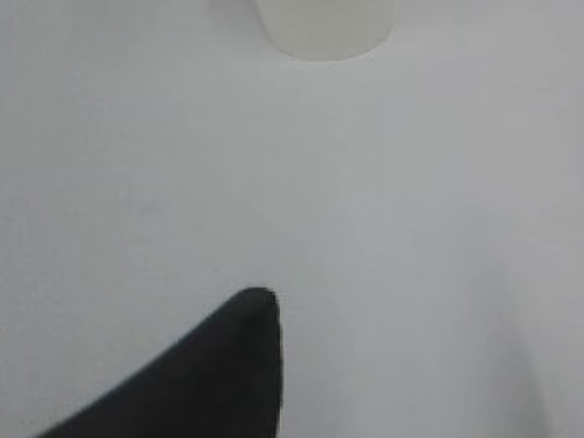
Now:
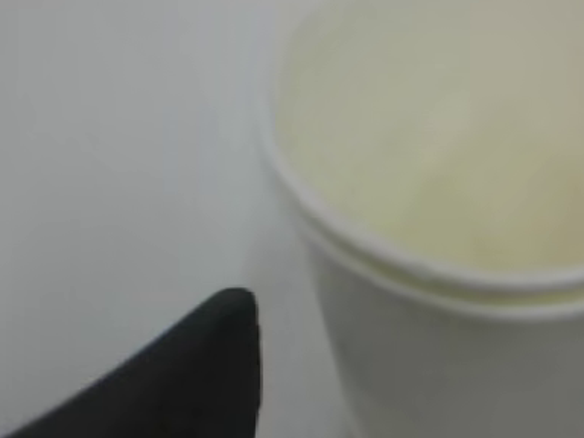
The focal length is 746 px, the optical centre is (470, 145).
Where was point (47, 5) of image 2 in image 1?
out of view
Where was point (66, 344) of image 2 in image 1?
[115, 9]
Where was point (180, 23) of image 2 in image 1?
out of view
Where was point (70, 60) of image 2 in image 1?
out of view
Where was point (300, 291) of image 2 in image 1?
out of view
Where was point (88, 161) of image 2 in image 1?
out of view
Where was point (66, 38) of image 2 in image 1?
out of view
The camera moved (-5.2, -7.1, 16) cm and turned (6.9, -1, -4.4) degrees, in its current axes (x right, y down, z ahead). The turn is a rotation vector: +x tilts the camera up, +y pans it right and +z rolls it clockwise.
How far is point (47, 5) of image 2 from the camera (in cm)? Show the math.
Same point in image 1: out of view, so can't triangulate
Estimated depth: about 26.2 cm
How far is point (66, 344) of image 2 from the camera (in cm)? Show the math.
Same point in image 1: (115, 9)
Lens distortion: small
Corrected for the turn = (115, 9) rotated by (-6.9, 1, 4.4) degrees = (144, 75)
Parallax in y = 75 - 344 = -269 px
Pixels from centre = 75 - 145 = -70 px
Depth = (focal length * move down - pixels from centre * move ahead) / parallax = (746 * (-7.1) - (-70) * 16) / (-269) = (-5296.6 - (-1120)) / (-269) = -4176.6 / (-269) = 15.5 cm
